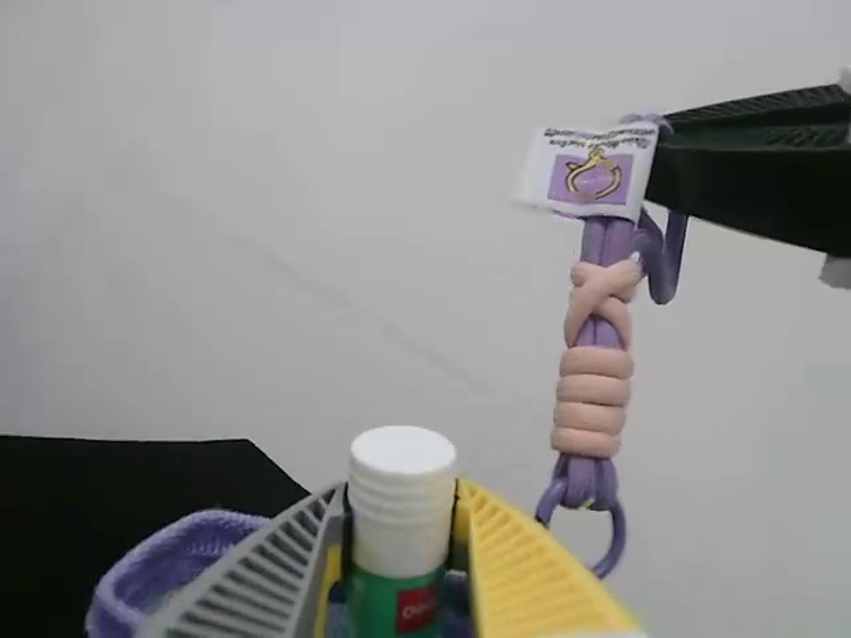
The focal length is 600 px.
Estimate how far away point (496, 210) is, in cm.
57.0
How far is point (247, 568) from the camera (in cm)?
8.7
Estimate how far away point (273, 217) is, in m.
0.622
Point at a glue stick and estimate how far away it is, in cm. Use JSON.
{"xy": [400, 464], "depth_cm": 10.9}
